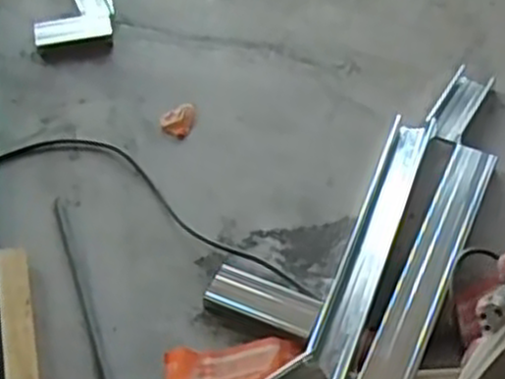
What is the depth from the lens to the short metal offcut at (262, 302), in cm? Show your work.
Edges: (208, 283), (316, 319)
Actual size parallel to the image plane ~ 12.4 cm
Size in the image = sqrt((316 - 208)**2 + (319 - 283)**2) = 114 px
Focal length ~ 790 px
Distance = focal length * actual size / size in the image = 790 * 12.4 / 114 = 85.9 cm
